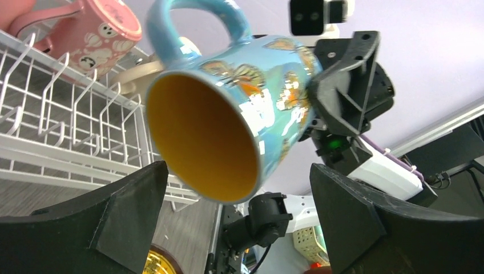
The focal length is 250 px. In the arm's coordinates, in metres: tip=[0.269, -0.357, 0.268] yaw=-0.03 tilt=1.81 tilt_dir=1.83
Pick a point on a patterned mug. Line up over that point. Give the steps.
Patterned mug: at (204, 128)
Where the gripper would land: (236, 168)
Offset right in the picture ≈ -0.023 m
Offset up in the picture ≈ 0.031 m
Picture right, in the arm's axes = (cos(yaw), sin(yaw)) = (cos(-0.03), sin(-0.03)) = (1.000, -0.030)
Picture up, in the arm's axes = (-sin(yaw), cos(yaw)) = (0.030, 1.000)
Move = offset right · picture right + offset up · picture up = -0.023 · (1.000, -0.030) + 0.031 · (0.030, 1.000) = (-0.022, 0.032) m
Goal = tip + move = (0.269, -0.357) + (-0.022, 0.032) = (0.247, -0.325) m
Distance to move = √((-0.022)² + 0.032²) = 0.039 m
Lined up before moving (within 0.02 m)? 0.039 ≥ 0.02, so no
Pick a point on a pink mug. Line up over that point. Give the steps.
Pink mug: at (95, 32)
Where the gripper would land: (236, 168)
Offset right in the picture ≈ -0.162 m
Offset up in the picture ≈ 0.219 m
Picture right, in the arm's axes = (cos(yaw), sin(yaw)) = (cos(-0.03), sin(-0.03)) = (1.000, -0.030)
Picture up, in the arm's axes = (-sin(yaw), cos(yaw)) = (0.030, 1.000)
Move = offset right · picture right + offset up · picture up = -0.162 · (1.000, -0.030) + 0.219 · (0.030, 1.000) = (-0.155, 0.224) m
Goal = tip + move = (0.269, -0.357) + (-0.155, 0.224) = (0.114, -0.133) m
Distance to move = √((-0.155)² + 0.224²) = 0.272 m
Lined up before moving (within 0.02 m)? 0.272 ≥ 0.02, so no
